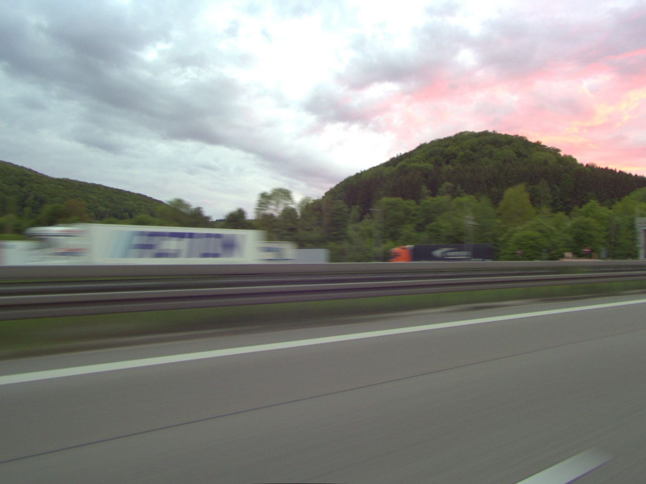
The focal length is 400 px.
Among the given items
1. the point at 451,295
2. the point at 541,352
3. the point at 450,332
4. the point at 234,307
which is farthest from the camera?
the point at 451,295

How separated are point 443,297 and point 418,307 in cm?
177

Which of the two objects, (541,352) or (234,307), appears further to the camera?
(234,307)

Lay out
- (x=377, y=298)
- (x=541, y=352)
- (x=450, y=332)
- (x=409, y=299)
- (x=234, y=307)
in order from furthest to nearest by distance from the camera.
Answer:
(x=409, y=299), (x=377, y=298), (x=234, y=307), (x=450, y=332), (x=541, y=352)

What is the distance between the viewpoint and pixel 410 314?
894 centimetres

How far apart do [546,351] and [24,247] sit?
44.7 m

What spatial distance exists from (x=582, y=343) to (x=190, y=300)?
636 centimetres

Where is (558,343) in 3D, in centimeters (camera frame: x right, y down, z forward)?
(370, 154, 648)

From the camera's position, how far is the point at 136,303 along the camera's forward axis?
6.07 metres

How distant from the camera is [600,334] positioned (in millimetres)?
7427

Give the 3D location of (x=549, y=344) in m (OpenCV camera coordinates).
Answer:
(3.53, 1.54, 6.42)

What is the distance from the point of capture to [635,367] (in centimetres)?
527

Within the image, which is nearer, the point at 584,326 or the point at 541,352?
the point at 541,352

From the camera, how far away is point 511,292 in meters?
12.3

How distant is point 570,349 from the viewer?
616cm

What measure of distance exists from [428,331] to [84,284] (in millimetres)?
6970

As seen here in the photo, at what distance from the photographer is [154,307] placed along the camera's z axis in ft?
20.3

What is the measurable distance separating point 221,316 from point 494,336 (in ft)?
16.2

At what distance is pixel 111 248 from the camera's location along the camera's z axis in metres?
27.3

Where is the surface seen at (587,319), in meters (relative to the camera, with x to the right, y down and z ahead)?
(5.64, 1.60, 8.83)

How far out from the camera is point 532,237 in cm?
7972

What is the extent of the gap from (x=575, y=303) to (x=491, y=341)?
259 inches

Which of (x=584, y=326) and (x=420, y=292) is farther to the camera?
(x=420, y=292)
